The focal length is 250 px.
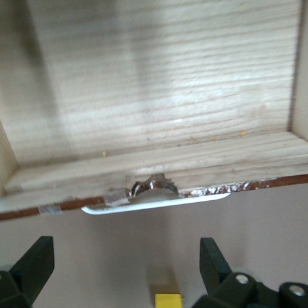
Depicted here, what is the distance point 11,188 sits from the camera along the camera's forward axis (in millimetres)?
241

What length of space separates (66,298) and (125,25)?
515mm

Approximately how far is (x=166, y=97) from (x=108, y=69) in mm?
62

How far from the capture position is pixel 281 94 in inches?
9.88

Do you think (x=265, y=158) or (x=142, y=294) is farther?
(x=142, y=294)

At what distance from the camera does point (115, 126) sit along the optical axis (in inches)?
10.12

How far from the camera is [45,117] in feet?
0.822

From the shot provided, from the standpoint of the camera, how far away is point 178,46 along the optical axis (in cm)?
23.0

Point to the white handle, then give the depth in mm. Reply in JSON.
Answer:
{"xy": [154, 203], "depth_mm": 256}

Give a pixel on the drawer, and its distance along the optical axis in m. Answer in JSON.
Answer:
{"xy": [147, 83], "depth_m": 0.242}

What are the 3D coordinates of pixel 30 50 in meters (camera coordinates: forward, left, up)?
(0.226, 0.114, 0.096)

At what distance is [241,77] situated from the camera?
0.244 m

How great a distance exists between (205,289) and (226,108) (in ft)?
1.301

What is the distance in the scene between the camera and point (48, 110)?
0.248 meters

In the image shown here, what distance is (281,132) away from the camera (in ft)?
0.864

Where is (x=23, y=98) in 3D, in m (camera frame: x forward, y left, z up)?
(0.242, 0.131, 0.056)

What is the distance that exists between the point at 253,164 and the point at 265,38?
0.115 metres

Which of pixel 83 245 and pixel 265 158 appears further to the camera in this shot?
pixel 83 245

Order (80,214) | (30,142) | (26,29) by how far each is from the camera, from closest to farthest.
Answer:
(26,29), (30,142), (80,214)
